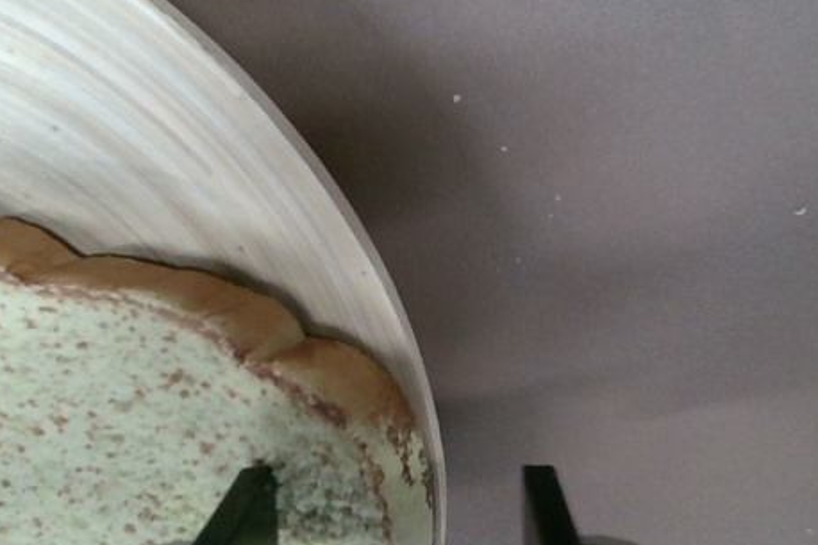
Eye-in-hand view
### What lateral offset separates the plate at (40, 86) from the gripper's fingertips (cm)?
left 7.2 centimeters

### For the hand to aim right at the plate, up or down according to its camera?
up

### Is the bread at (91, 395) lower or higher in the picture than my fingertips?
higher

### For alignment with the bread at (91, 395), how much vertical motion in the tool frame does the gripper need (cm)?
up 3.0 centimeters

